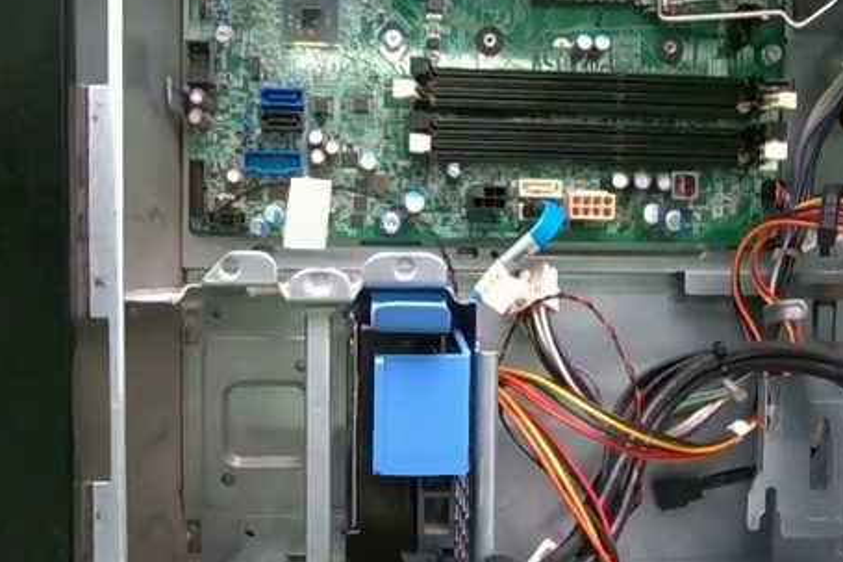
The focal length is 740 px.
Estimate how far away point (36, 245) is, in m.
0.134
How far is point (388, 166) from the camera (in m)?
0.292
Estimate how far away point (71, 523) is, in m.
0.137
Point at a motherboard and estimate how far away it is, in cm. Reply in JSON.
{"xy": [428, 32], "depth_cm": 29.3}
